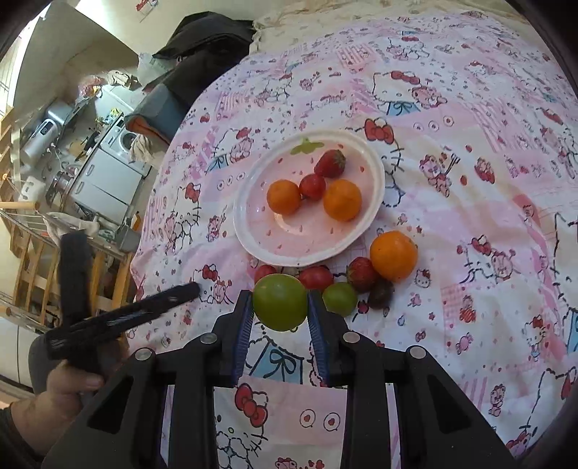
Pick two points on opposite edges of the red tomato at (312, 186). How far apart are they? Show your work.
Physical size ≈ 3.2 cm
Edges: (307, 199), (317, 174)
Apparent size = √((317 − 307)² + (199 − 174)²) = 27 px
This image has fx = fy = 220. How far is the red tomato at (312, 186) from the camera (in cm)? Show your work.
Distance = focal length × physical size ÷ apparent size = 220 × 3.2 ÷ 27 = 26.1 cm
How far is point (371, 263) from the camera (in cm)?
18.1
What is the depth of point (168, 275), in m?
0.316
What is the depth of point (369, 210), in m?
0.210
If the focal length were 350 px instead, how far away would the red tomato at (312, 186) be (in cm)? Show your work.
Distance = focal length × physical size ÷ apparent size = 350 × 3.2 ÷ 27 = 41.5 cm
